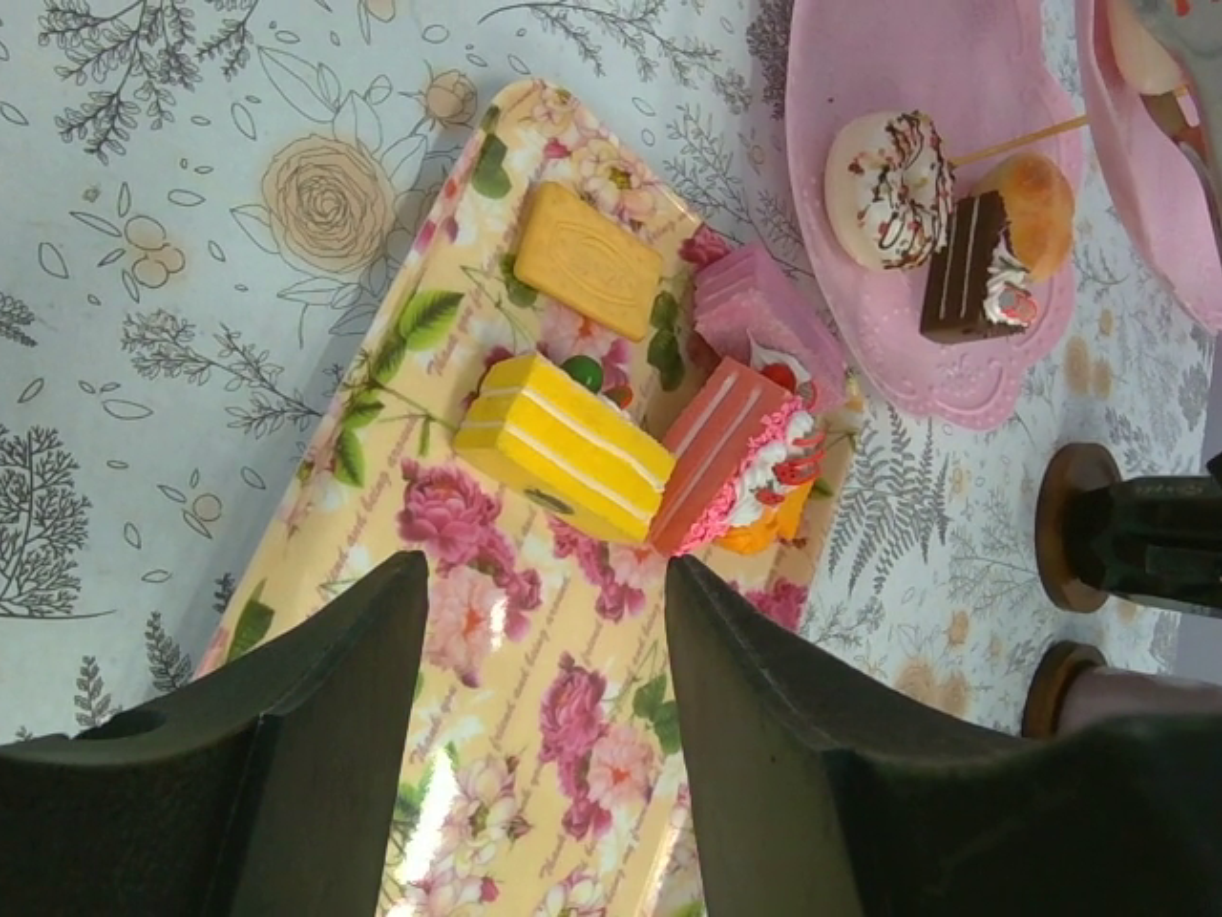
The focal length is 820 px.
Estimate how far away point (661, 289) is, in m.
0.306
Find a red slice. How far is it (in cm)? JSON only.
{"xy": [728, 453], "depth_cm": 27.6}
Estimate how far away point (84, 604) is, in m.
0.201
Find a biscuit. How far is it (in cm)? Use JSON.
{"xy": [590, 258], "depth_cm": 27.6}
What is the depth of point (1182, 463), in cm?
64.2
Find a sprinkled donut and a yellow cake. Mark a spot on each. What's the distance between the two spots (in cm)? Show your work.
Sprinkled donut: at (888, 186), depth ≈ 33.5 cm
Yellow cake: at (564, 446), depth ≈ 24.6 cm
Difference across the image ≈ 17.3 cm
Depth difference = 33.5 − 24.6 = 8.9 cm
Distance = √(difference across the image² + depth difference²) = √(17.3² + 8.9²) = 19.5 cm
